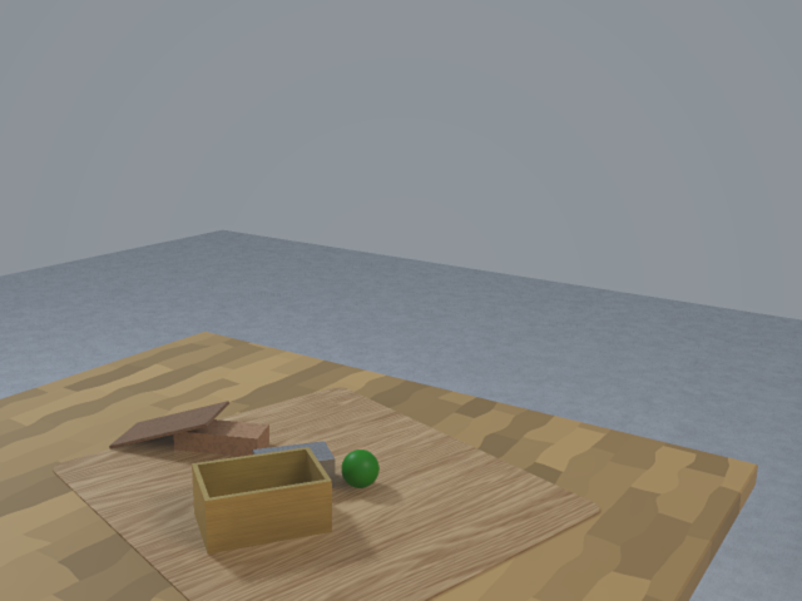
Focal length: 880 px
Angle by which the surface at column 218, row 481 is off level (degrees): 90°
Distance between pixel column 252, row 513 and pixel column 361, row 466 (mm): 141 mm
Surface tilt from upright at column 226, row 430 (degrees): 88°
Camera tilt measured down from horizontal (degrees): 15°
